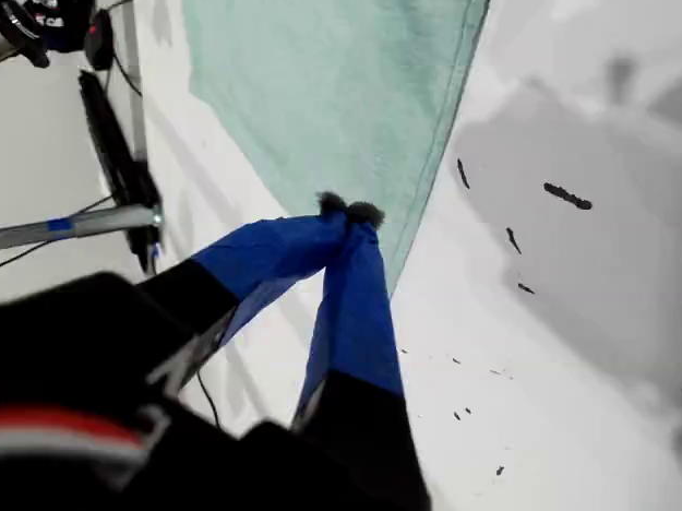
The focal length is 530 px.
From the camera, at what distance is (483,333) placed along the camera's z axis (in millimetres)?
170

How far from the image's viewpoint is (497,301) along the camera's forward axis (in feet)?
0.536

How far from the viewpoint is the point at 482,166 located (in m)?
0.153

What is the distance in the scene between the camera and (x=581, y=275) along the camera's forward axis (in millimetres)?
138

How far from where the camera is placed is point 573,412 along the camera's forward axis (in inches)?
5.97

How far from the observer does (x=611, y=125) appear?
12.2 centimetres

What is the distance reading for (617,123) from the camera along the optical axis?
12.1 cm

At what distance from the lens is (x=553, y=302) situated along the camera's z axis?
147mm

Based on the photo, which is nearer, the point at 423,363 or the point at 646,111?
the point at 646,111

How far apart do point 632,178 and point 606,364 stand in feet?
0.160

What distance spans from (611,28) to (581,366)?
0.084 metres

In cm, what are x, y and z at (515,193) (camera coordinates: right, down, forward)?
(4.8, -1.7, 14.7)

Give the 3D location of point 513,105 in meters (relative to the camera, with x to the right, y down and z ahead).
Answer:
(0.045, -0.039, 0.141)

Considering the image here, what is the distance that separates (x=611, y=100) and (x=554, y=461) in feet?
0.341

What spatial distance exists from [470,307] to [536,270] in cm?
3.0

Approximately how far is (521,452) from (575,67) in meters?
0.115

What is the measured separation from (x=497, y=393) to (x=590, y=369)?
3.6 centimetres

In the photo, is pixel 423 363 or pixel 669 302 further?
pixel 423 363

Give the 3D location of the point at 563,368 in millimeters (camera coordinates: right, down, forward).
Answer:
(62, 32, 150)

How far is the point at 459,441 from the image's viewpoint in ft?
0.628
